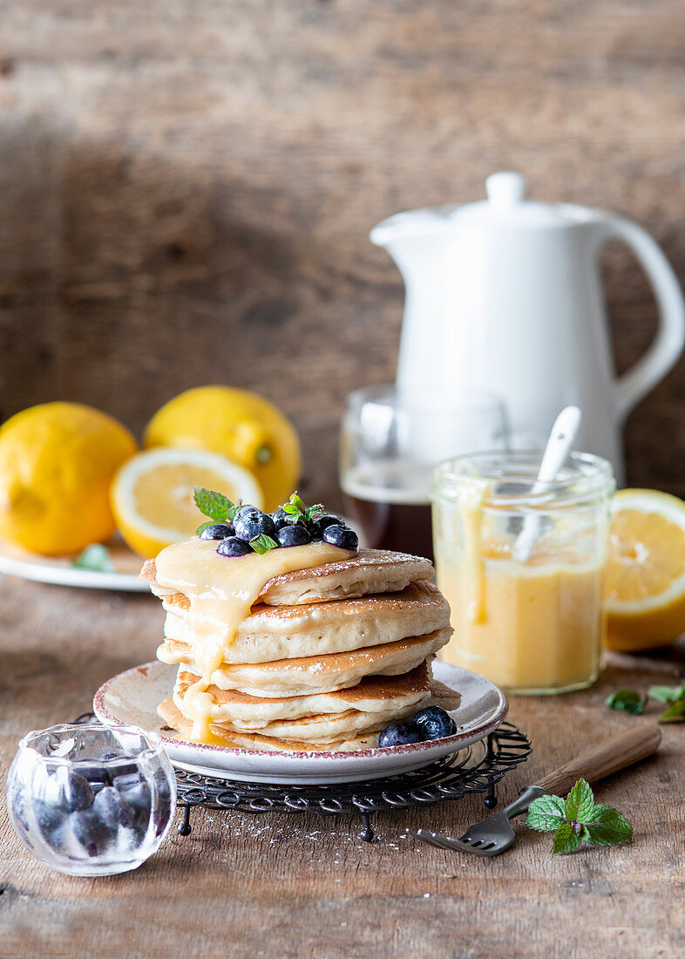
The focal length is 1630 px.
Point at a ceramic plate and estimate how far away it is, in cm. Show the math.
Pixel: (302, 765)
Edge pixels: (96, 713), (495, 728)
Span in pixels = sqrt((495 - 96)**2 + (728 - 713)**2) = 399 px
Real span ~ 14.0 cm
Distance from the camera = focal length * real span / span in pixels = 1630 * 14.0 / 399 = 57.2 cm
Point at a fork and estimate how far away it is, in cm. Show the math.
Pixel: (546, 786)
Edge pixels: (439, 847), (659, 729)
Span in pixels = sqrt((659 - 439)**2 + (847 - 729)**2) = 250 px
Real span ~ 9.3 cm
Distance from the camera = focal length * real span / span in pixels = 1630 * 9.3 / 250 = 60.6 cm
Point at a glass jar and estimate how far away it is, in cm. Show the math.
Pixel: (523, 567)
Edge pixels: (512, 451), (537, 692)
Span in pixels = sqrt((537 - 512)**2 + (692 - 451)**2) = 242 px
Real span ~ 10.8 cm
Distance from the camera = focal length * real span / span in pixels = 1630 * 10.8 / 242 = 72.7 cm
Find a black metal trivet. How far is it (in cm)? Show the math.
Pixel: (366, 794)
Edge pixels: (182, 808), (527, 757)
Span in pixels = sqrt((527 - 182)**2 + (808 - 757)**2) = 349 px
Real span ~ 12.4 cm
Distance from the camera = focal length * real span / span in pixels = 1630 * 12.4 / 349 = 57.9 cm
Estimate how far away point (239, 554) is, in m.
0.585
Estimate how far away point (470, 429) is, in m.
0.849
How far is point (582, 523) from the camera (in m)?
0.728
